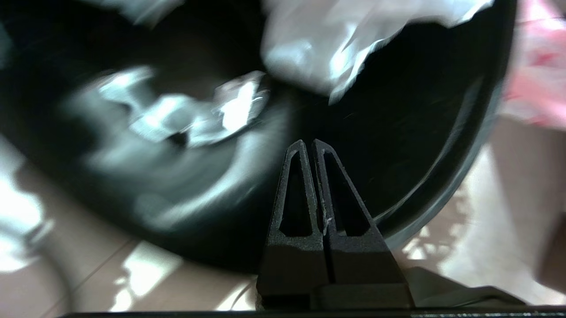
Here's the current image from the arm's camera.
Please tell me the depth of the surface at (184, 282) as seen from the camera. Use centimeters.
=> The camera is 36.6cm from the surface at (184, 282).
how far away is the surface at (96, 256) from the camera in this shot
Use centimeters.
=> The depth is 31.1cm.
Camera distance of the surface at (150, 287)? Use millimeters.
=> I'd say 343mm.
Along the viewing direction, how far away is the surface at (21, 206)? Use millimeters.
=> Maybe 274mm.
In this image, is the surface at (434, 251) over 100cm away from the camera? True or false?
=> False.
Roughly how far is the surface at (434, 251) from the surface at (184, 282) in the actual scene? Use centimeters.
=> Looks like 54.6cm.
